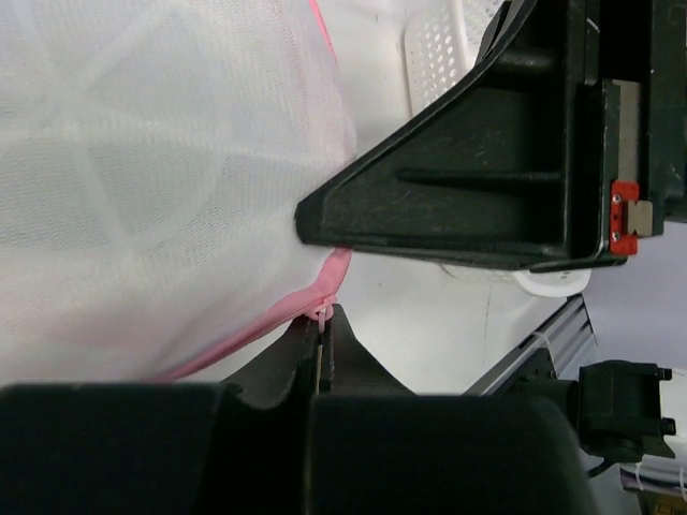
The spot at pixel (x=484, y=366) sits 18.3 inches from the camera.
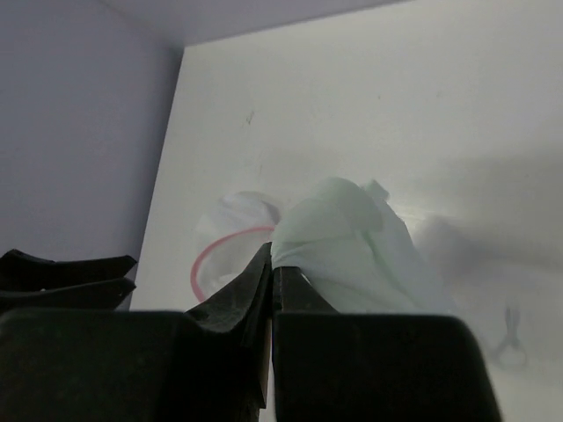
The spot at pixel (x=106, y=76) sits 28.2 inches from the camera.
